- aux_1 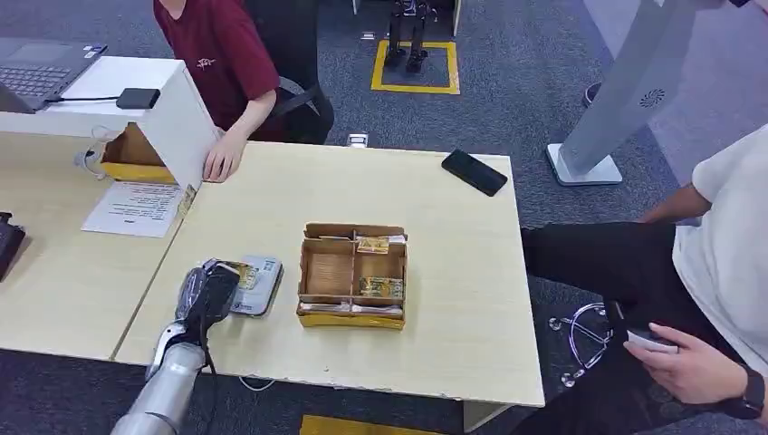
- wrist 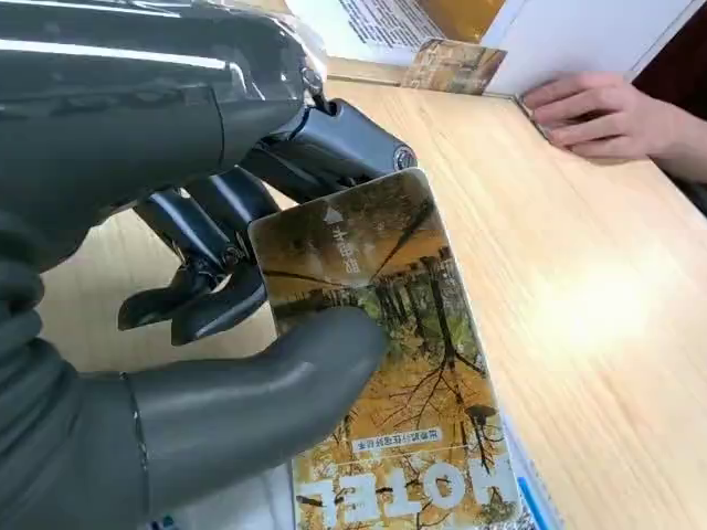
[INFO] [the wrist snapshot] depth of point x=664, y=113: 40.3 cm
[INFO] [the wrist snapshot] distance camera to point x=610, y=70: 40.1 cm
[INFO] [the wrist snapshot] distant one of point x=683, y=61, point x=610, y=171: point x=683, y=61
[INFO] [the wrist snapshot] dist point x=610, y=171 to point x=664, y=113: 8.0 cm
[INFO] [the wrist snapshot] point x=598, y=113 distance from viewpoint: 37.2 cm
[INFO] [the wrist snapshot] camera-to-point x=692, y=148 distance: 43.3 cm
